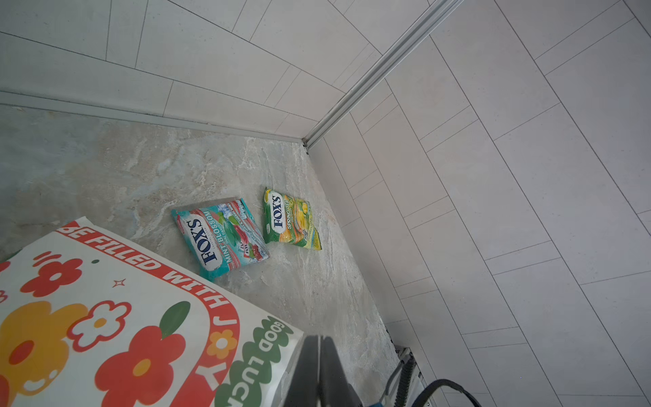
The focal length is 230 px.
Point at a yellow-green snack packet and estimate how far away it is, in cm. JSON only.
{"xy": [288, 211], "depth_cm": 58.3}
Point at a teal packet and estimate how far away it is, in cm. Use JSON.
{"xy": [218, 226], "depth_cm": 43.0}
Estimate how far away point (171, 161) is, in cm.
44.1
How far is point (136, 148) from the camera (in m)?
0.405
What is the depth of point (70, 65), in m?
0.341
